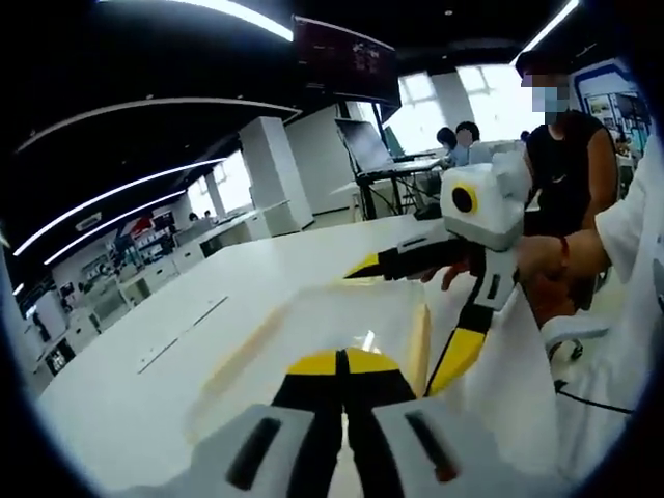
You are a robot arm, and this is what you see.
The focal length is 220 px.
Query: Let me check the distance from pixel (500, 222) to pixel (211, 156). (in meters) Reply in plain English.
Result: Around 5.88 m, point to point.
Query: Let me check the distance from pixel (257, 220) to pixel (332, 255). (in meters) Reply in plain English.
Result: Around 2.72 m, point to point.
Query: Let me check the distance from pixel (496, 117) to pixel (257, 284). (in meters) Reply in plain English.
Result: Around 4.66 m, point to point.
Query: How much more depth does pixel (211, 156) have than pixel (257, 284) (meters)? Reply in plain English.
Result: About 3.97 m further away.
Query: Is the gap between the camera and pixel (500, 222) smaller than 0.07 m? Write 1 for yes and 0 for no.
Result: 0
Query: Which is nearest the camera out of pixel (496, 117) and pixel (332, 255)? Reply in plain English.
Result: I'd say pixel (332, 255).
